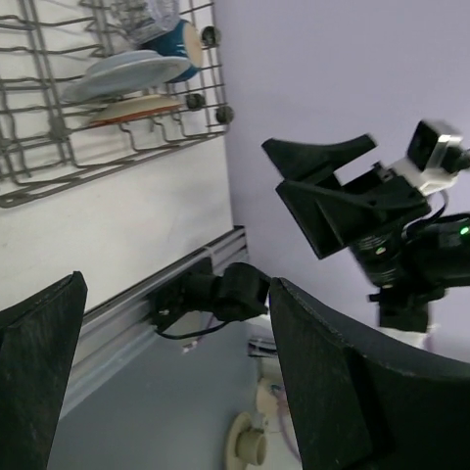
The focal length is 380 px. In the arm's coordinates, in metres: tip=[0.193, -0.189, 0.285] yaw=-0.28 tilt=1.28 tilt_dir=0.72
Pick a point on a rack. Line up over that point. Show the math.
Rack: pixel (27, 117)
Going straight down, the gripper lands: left of the picture
Offset right in the picture ~ 0.130 m
Offset up in the picture ~ 0.155 m
Picture right, in the arm's axes = (cos(yaw), sin(yaw)) = (cos(-0.28), sin(-0.28)) = (0.961, -0.276)
Picture up, in the arm's axes = (-sin(yaw), cos(yaw)) = (0.276, 0.961)
Move = offset right * picture right + offset up * picture up = 0.130 * (0.961, -0.276) + 0.155 * (0.276, 0.961) = (0.168, 0.113) m
New position = tip + move = (0.193, -0.189) + (0.168, 0.113) = (0.361, -0.076) m
Distance to move = sqrt(0.168**2 + 0.113**2) = 0.202 m
Lined up to begin with (within 0.02 m)? 0.202 >= 0.02, so no
